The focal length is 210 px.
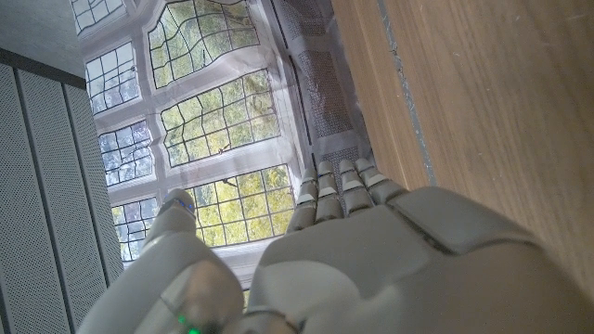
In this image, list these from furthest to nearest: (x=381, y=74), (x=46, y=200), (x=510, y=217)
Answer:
(x=46, y=200) → (x=381, y=74) → (x=510, y=217)

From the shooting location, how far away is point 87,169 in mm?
1281

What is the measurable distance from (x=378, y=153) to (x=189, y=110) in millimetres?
516

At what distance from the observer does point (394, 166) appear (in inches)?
15.97

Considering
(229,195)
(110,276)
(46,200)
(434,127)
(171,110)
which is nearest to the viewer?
(434,127)

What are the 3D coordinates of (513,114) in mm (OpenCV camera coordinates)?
(153, -37, 143)

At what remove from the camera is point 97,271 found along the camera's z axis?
46.95 inches

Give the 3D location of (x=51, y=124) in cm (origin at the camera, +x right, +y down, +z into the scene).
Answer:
(-135.4, -24.7, 116.2)

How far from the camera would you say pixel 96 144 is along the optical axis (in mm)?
1367

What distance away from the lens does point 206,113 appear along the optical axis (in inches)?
22.23

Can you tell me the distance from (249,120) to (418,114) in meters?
0.380

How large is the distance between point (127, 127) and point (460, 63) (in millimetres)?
825

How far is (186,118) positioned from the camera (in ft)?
1.936

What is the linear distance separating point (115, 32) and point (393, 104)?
2.807 ft

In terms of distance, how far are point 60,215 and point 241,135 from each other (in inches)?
50.02

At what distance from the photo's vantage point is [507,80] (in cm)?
14.1

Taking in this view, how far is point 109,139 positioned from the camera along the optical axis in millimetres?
673

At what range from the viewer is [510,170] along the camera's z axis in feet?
0.514

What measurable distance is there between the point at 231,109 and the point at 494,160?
0.513m

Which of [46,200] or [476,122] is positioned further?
[46,200]

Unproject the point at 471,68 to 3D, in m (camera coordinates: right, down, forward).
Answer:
(0.145, -0.078, 0.167)

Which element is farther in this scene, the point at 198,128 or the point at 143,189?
the point at 143,189

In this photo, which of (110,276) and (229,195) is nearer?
(229,195)
